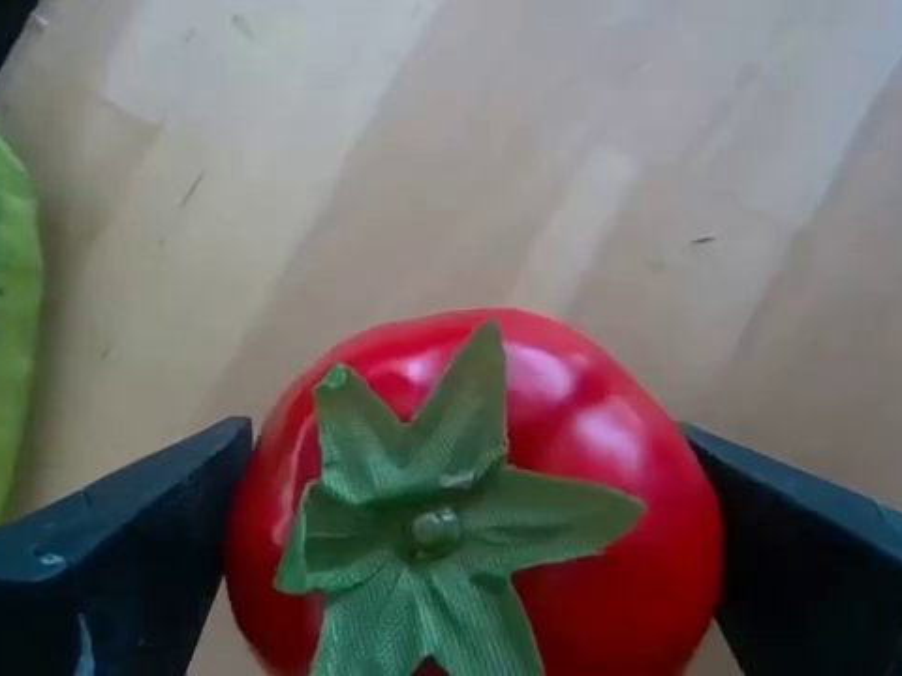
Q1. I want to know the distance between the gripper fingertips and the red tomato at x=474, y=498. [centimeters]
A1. 3.8 centimeters

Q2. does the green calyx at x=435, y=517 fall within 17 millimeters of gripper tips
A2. Nope

